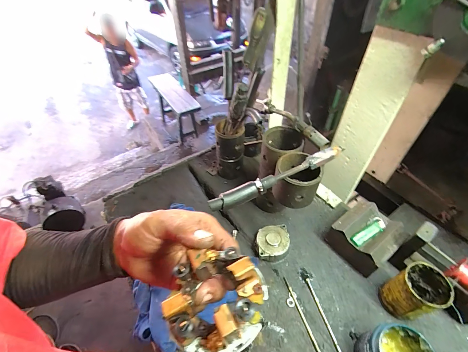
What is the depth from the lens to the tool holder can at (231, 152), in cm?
70.6
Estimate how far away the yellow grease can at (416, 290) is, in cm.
45.8
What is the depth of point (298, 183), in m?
0.436
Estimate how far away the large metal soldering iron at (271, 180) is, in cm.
43.2
